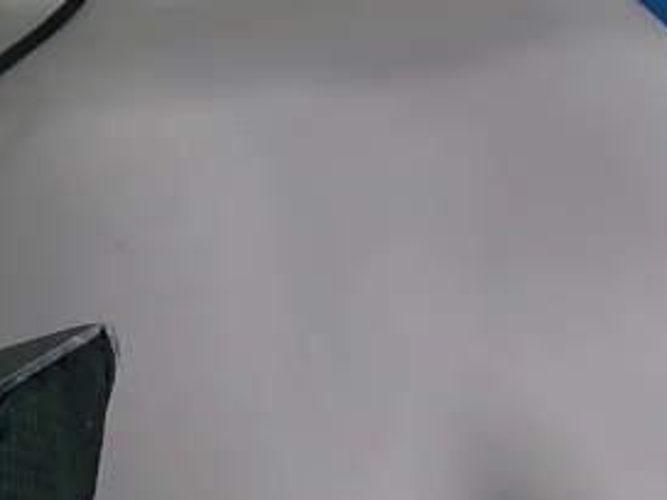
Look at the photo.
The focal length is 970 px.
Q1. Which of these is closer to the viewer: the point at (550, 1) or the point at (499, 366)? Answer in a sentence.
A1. The point at (499, 366) is nearer.

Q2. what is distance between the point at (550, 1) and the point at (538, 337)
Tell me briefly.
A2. 149 millimeters

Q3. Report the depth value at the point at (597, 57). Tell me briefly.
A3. About 303 millimeters.

